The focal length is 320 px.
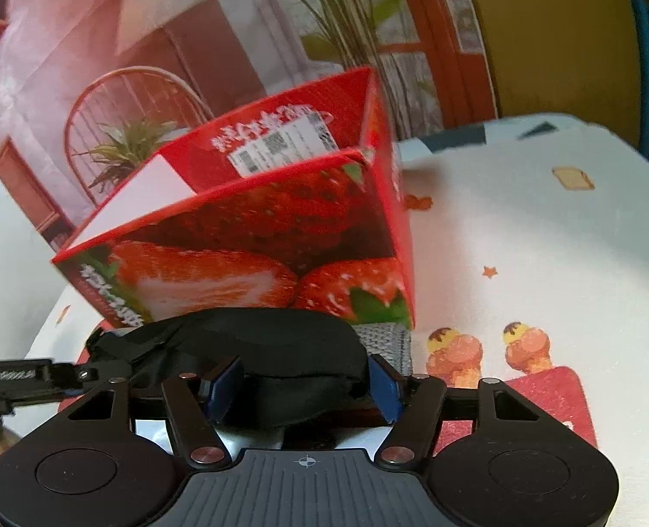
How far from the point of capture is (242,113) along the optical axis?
336 mm

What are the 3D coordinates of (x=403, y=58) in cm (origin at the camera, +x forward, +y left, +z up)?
(43.8, -13.3, 33.5)

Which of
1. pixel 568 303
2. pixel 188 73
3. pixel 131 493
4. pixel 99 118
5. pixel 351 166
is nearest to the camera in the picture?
pixel 131 493

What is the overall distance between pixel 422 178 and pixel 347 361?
0.865 feet

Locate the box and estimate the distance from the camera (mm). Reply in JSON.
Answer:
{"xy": [249, 242], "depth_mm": 167}

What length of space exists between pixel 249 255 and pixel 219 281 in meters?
0.036

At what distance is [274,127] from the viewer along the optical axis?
342mm

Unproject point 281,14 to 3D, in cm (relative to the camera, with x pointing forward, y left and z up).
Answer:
(40.3, 6.1, 40.4)

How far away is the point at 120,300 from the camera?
24.2 cm

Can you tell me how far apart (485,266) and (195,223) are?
0.199 meters

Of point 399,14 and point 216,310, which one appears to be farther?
point 399,14

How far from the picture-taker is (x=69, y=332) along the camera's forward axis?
0.378 m

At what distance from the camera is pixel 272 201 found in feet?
0.480

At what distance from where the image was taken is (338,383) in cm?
12.3

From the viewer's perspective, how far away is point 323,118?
0.327m

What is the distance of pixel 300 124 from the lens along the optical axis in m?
0.335

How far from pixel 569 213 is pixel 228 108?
545 millimetres

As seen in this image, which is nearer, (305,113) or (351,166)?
(351,166)

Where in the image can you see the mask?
[275, 341]
